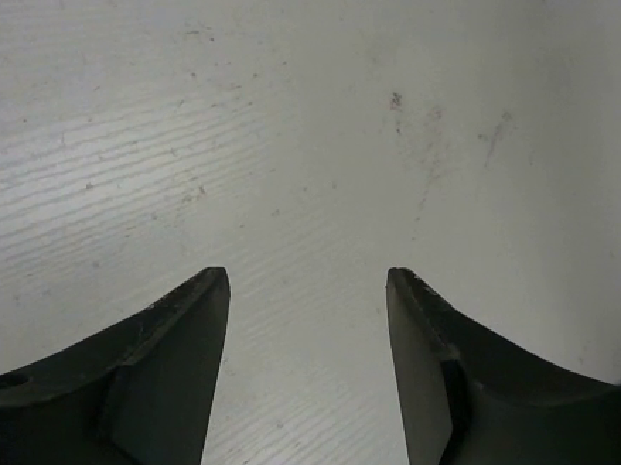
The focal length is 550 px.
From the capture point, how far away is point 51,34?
0.205 meters

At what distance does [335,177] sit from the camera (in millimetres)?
268

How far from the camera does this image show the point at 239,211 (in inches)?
9.26

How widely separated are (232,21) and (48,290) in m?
0.142

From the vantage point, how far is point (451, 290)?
29.7cm

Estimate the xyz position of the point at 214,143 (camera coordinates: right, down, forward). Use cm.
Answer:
(-4.1, -3.8, 23.5)

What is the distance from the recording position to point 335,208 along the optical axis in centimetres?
26.4

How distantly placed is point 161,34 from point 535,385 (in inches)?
8.32

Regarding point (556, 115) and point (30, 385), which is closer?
point (30, 385)

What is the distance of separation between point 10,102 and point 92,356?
0.143 metres

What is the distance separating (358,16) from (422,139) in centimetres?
7.6

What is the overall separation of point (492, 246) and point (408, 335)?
225mm

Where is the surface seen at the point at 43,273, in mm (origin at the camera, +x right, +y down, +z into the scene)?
(-91, 14, 190)

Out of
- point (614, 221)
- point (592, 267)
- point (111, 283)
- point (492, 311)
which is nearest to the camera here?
point (111, 283)

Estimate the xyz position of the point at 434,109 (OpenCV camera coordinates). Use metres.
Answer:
(0.073, -0.072, 0.318)

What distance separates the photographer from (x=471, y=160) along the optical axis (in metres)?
0.327

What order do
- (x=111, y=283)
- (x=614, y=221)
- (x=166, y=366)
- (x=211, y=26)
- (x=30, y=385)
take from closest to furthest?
(x=30, y=385) → (x=166, y=366) → (x=111, y=283) → (x=211, y=26) → (x=614, y=221)

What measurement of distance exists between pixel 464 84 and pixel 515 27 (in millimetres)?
85

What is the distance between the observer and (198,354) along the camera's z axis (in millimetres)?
123

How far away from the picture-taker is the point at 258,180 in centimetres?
24.3

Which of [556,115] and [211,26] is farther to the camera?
[556,115]

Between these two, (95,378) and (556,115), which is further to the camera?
(556,115)

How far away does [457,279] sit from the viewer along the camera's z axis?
11.87 inches
